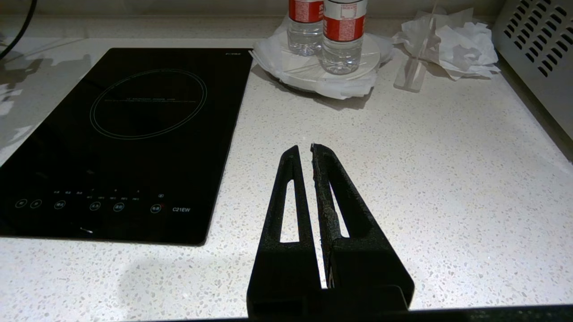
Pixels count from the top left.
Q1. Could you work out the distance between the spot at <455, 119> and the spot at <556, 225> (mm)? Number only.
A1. 187

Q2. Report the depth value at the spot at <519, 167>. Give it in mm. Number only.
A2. 383

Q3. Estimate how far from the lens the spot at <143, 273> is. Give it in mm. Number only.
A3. 300

